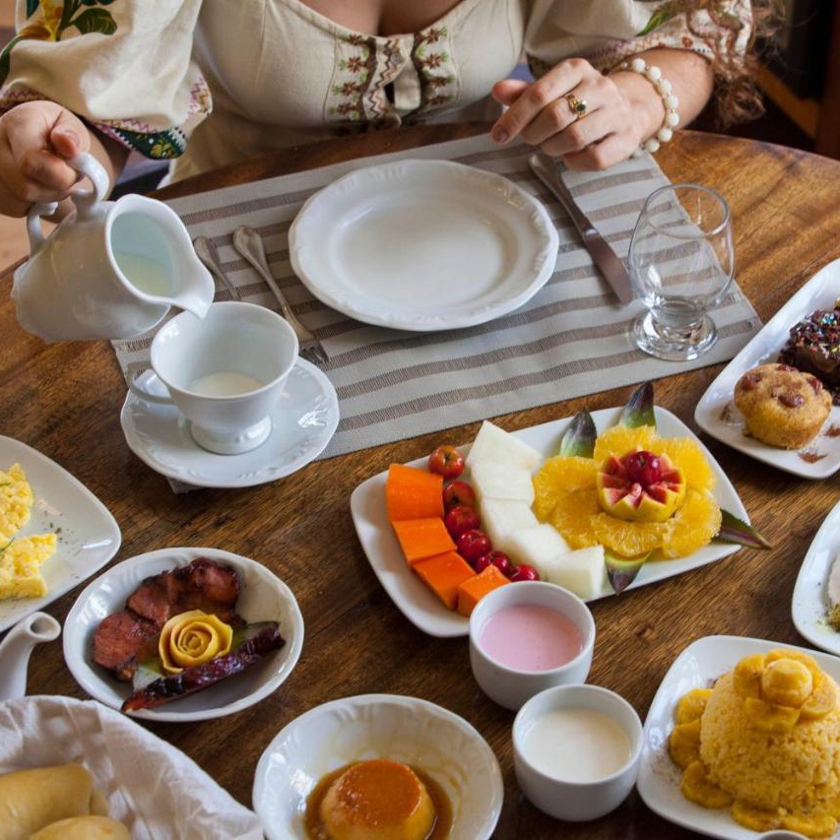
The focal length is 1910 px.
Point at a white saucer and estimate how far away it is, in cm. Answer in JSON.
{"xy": [242, 470], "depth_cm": 135.0}
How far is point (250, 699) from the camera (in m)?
1.185
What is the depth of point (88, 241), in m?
1.264
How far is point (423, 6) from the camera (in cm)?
161.7
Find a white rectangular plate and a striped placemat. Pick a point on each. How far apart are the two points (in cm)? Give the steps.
White rectangular plate: pixel (548, 444), depth ~ 138.0 cm
Striped placemat: pixel (462, 357), depth ~ 146.5 cm
Difference in the image plane ~ 9.2 cm
Depth difference = 146.5 - 138.0 = 8.5 cm
Distance = sqrt(difference in the image plane**2 + depth difference**2) = sqrt(9.2**2 + 8.5**2) = 12.5 cm
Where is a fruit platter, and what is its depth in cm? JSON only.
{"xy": [551, 512], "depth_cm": 132.5}
